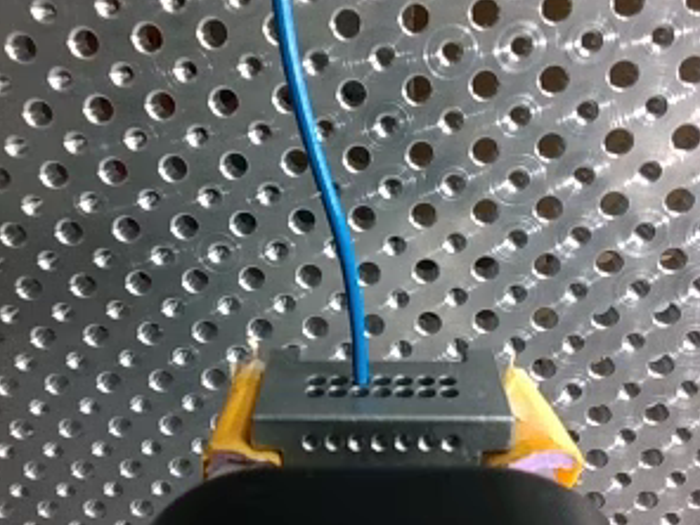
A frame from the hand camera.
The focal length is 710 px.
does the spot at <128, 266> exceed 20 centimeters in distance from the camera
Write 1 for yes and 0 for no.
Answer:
1
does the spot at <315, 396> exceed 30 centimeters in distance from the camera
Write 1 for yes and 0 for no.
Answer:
0
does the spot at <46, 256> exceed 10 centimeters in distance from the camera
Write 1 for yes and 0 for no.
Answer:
1
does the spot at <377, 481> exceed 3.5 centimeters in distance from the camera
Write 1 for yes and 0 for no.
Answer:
1
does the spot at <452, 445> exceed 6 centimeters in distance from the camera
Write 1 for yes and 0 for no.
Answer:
1
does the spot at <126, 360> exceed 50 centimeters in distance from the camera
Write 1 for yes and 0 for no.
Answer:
0
